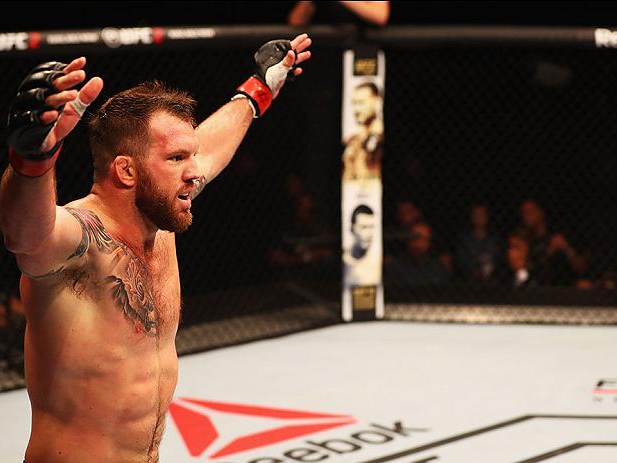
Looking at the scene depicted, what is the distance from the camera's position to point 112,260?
3341 millimetres

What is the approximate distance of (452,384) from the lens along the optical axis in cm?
693

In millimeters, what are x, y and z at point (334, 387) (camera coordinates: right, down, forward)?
(95, 570, 6887)

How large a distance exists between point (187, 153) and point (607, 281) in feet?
23.6

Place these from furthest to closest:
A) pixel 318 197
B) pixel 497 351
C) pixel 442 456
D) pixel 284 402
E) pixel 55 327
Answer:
1. pixel 318 197
2. pixel 497 351
3. pixel 284 402
4. pixel 442 456
5. pixel 55 327

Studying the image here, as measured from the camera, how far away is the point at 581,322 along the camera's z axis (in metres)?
8.70

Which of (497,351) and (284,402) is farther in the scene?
(497,351)

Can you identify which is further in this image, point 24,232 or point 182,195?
point 182,195

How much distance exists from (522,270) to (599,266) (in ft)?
2.50

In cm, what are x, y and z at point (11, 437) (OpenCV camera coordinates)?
(-94, 65, 598)

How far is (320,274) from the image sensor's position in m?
9.88

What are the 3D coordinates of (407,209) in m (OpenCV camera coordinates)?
(0.55, -0.12, 10.42)

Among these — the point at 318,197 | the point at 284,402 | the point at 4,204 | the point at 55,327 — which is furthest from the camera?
the point at 318,197

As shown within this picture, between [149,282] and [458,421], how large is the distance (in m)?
2.73

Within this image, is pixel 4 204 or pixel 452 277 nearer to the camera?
pixel 4 204

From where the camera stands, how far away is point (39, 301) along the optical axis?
3.16 meters

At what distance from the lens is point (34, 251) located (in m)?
2.81

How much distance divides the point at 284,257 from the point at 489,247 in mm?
1153

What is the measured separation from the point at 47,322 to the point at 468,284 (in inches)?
258

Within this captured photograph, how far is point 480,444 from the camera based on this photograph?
576cm

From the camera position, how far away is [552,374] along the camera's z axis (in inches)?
282

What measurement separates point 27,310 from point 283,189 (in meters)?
7.64

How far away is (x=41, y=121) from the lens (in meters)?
2.56
